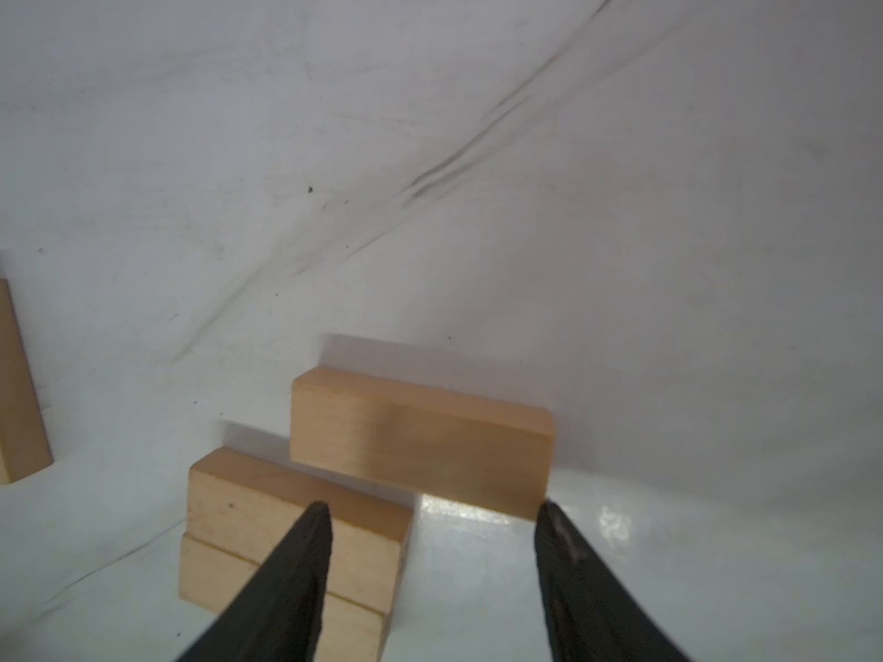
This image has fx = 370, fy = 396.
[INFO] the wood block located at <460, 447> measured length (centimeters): 7.5
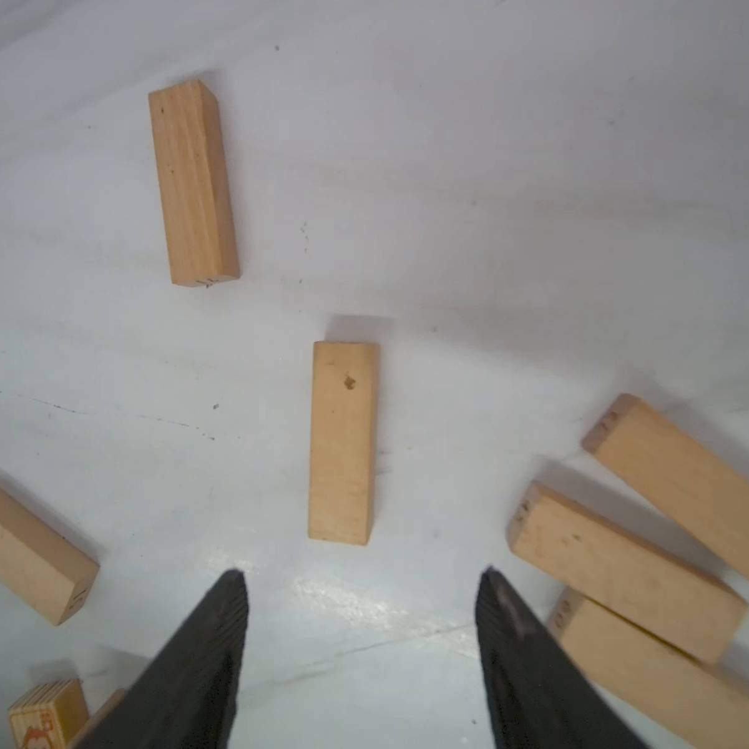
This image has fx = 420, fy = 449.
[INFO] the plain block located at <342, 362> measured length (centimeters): 7.4
